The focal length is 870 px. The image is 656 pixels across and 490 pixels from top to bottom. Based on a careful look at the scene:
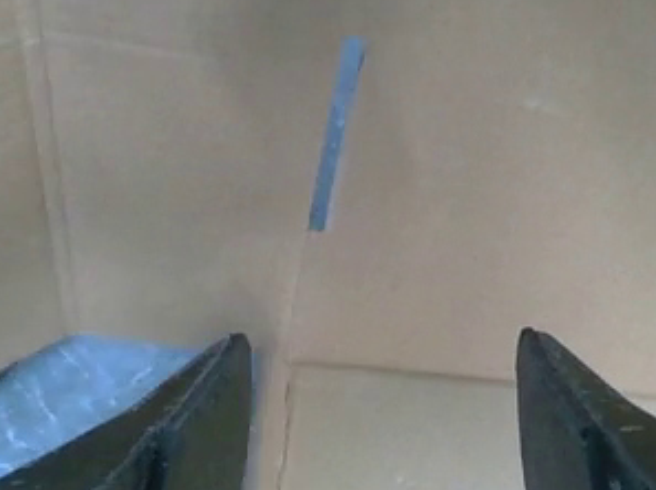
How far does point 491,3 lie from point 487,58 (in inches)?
0.55

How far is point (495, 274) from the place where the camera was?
0.23 m

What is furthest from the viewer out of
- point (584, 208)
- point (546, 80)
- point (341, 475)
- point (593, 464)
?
point (341, 475)

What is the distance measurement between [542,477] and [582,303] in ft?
0.41

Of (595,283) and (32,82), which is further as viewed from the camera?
(595,283)

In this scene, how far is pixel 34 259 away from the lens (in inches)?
8.75

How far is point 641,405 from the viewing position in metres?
0.28

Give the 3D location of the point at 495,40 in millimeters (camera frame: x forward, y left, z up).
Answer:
(174, -34, 42)

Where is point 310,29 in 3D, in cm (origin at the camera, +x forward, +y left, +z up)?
(17.4, 0.3, 4.3)

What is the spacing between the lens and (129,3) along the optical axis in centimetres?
16.9

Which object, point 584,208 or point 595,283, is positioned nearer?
point 584,208

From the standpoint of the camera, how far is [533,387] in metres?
0.13

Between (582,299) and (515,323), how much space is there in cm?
2.2

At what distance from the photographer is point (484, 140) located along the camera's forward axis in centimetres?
19.6

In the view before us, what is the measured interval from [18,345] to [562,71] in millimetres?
162

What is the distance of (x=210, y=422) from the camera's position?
0.12m

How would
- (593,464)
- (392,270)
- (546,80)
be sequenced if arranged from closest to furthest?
1. (593,464)
2. (546,80)
3. (392,270)

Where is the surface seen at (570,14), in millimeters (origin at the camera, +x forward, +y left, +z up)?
(168, -48, 46)

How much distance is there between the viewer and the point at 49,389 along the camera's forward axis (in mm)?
269

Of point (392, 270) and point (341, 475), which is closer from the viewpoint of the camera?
point (392, 270)

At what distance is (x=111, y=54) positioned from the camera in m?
0.18

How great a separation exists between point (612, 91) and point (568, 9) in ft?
0.08

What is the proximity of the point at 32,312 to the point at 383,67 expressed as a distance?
0.12 meters
